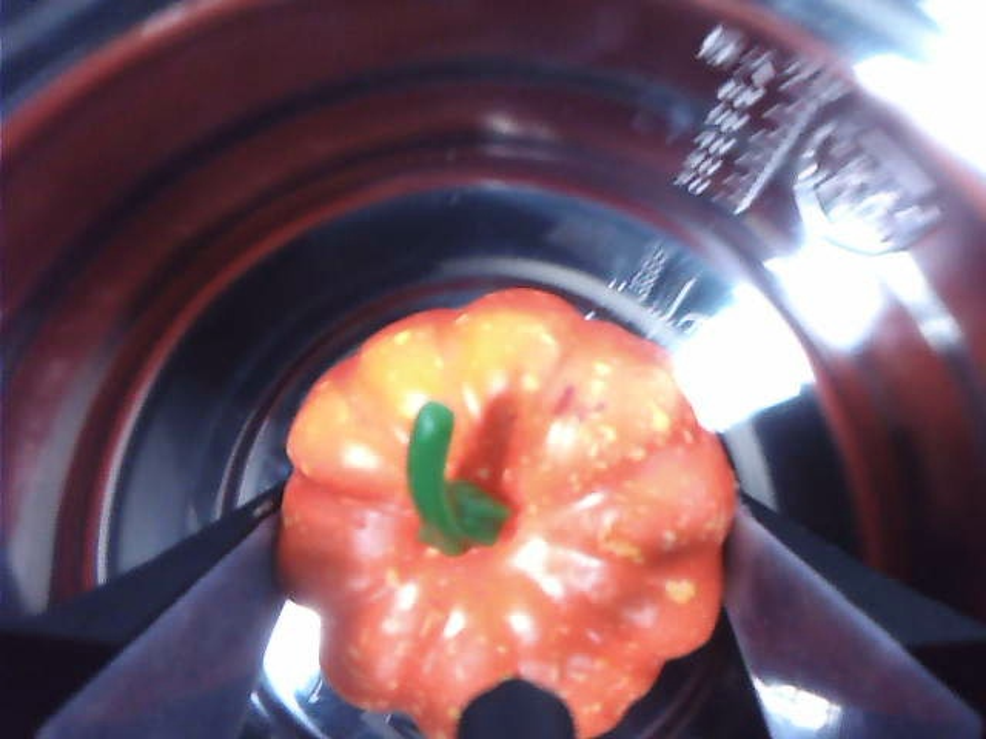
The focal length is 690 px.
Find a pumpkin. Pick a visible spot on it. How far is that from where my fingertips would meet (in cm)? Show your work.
Where the fingertips would meet: pixel (504, 501), depth ≈ 13.4 cm
Pumpkin: pixel (524, 524), depth ≈ 11.0 cm
Ahead = object depth - fingertip depth = 11.0 - 13.4 = -2.4 cm
Right of the fingertips ≈ 0.3 cm
Down from the fingertips ≈ -0.1 cm
Distance = sqrt(ahead^2 + right^2 + down^2) = sqrt((-2.4)^2 + 0.3^2 + (-0.1)^2) = 2.4 cm
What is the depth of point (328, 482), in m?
0.11
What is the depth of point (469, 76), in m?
0.14
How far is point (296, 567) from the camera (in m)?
0.12
